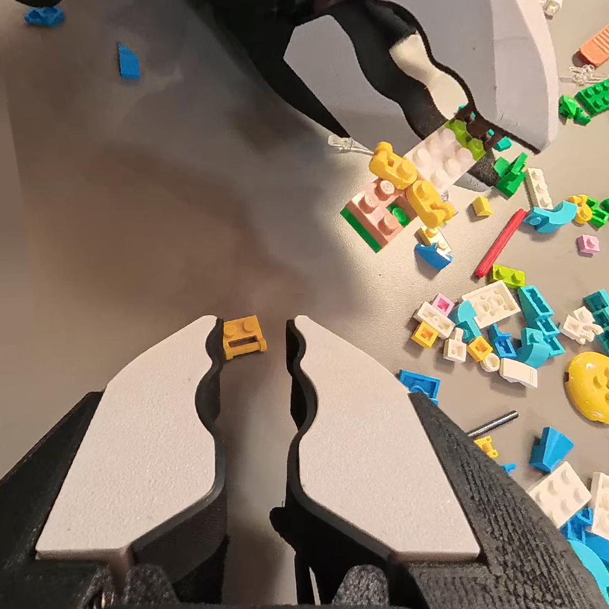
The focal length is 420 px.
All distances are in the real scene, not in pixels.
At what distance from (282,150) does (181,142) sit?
1.79 inches

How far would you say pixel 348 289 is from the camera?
0.603ft

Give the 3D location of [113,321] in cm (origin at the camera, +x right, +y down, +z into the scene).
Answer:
(-7.0, 0.7, 14.9)

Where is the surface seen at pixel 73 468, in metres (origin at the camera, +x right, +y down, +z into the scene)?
(-0.040, 0.029, 0.068)

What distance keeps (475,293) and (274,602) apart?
0.146m

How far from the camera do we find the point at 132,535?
5.8 centimetres

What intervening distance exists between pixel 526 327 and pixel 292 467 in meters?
0.156

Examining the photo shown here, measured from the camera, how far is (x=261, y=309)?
6.64 inches

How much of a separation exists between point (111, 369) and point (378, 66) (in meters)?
0.142

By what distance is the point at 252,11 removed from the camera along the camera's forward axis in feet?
0.563

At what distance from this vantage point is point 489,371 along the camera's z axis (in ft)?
0.610

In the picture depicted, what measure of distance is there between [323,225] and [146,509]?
150 millimetres

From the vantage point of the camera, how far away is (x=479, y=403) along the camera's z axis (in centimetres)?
18.0

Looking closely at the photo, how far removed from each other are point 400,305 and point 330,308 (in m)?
0.032

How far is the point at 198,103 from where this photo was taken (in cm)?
19.9

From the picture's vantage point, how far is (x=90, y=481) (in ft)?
0.216

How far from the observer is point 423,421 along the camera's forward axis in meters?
0.087

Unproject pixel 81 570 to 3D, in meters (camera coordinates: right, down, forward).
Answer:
(-0.031, 0.037, 0.053)
